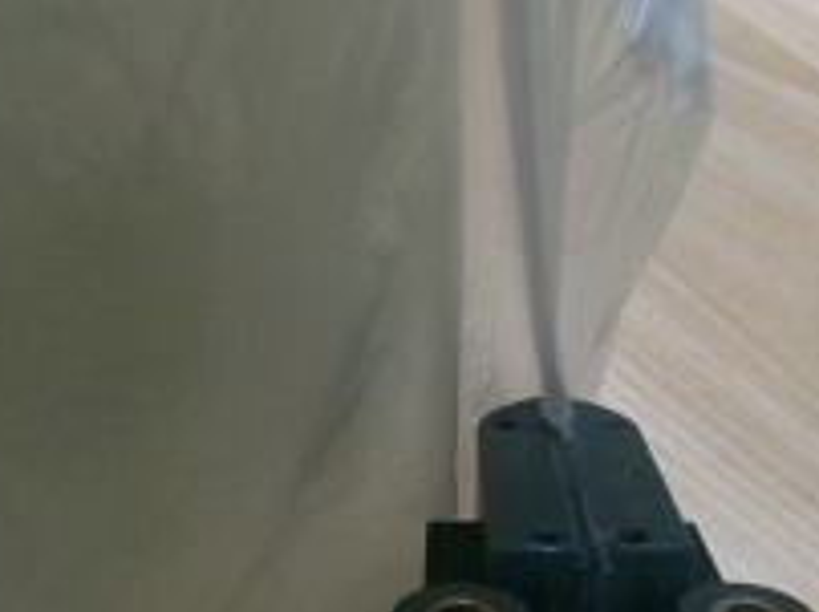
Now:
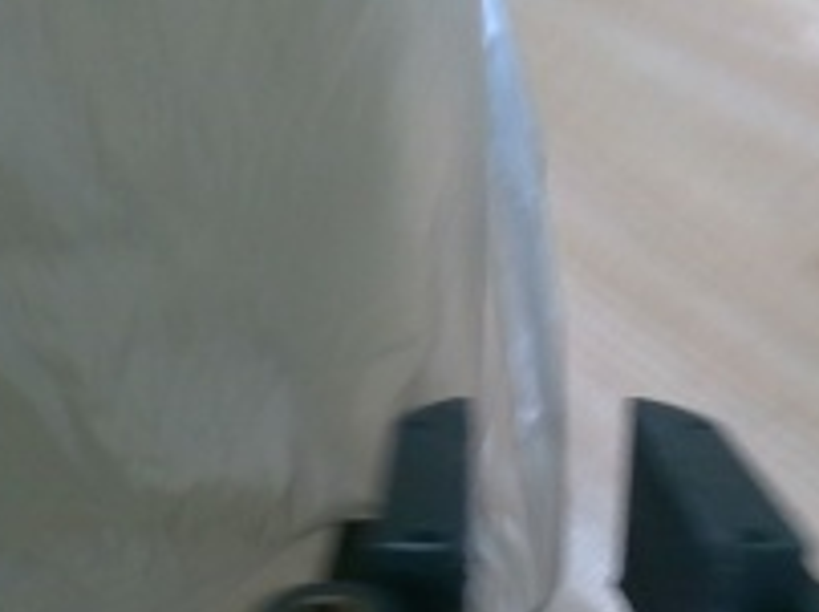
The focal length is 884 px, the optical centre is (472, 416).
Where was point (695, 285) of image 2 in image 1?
[724, 360]
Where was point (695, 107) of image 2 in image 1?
[730, 174]
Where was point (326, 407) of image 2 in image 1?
[355, 471]
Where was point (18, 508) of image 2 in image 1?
[50, 560]
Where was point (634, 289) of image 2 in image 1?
[663, 362]
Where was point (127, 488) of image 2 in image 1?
[157, 545]
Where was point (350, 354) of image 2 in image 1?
[380, 419]
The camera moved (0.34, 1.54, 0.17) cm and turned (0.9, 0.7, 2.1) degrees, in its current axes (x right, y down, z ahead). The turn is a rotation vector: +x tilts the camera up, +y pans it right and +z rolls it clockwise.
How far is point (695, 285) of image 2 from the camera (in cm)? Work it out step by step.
In image 1: (724, 360)
Lens distortion: small
Corrected for the turn = (724, 360) rotated by (-0.9, -0.7, -2.1) degrees = (710, 365)
Shift in y = 365 - 285 = 80 px
Pixels from centre = 365 - 416 = -51 px
Depth = (focal length × move down - pixels from centre × move ahead) / shift = (884 × 1.54 - (-51) × 0.17) / 80 = (1361.36 - (-8.67)) / 80 = 1370.03 / 80 = 17.1 cm
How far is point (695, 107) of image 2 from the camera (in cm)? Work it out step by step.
In image 1: (730, 174)
Lens distortion: small
Corrected for the turn = (730, 174) rotated by (-0.9, -0.7, -2.1) degrees = (709, 181)
Shift in y = 181 - 107 = 74 px
Pixels from centre = 181 - 416 = -235 px
Depth = (focal length × move down - pixels from centre × move ahead) / shift = (884 × 1.54 - (-235) × 0.17) / 74 = (1361.36 - (-39.95)) / 74 = 1401.31 / 74 = 18.9 cm
